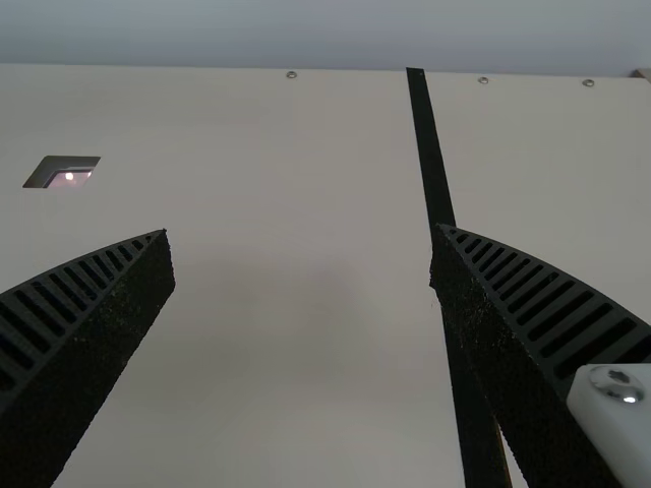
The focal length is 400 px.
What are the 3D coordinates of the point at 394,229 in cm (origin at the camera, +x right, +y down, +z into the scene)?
(6.2, -1.3, 36.7)

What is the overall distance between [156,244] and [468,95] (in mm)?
495

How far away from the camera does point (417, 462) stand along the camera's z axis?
245 millimetres

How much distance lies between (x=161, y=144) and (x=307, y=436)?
34.5 centimetres

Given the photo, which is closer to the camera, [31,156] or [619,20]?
[31,156]

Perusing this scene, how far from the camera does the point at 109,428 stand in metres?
0.259

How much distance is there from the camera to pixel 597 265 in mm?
344

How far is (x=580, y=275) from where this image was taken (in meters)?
0.338

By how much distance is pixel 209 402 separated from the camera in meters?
0.270

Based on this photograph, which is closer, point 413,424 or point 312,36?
point 413,424

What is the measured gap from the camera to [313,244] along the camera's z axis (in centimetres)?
35.6

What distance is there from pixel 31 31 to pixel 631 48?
2.806 ft

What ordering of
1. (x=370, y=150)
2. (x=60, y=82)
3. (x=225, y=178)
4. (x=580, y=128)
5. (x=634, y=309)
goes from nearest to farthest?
(x=634, y=309) < (x=225, y=178) < (x=370, y=150) < (x=580, y=128) < (x=60, y=82)

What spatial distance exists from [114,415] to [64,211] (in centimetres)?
21.5

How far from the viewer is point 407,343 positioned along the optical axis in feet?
0.973

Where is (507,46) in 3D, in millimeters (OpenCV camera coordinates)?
(259, -283, 566)

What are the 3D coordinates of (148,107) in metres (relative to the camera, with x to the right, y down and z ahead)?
(-0.219, -0.168, 0.487)

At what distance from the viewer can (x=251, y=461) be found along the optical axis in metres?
0.247

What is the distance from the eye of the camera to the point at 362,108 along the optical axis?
0.487 m

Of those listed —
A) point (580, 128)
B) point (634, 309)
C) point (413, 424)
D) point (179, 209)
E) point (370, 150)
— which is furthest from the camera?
point (580, 128)

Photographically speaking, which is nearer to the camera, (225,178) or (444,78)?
(225,178)

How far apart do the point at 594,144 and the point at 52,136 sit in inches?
24.30

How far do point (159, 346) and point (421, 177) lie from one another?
289 mm
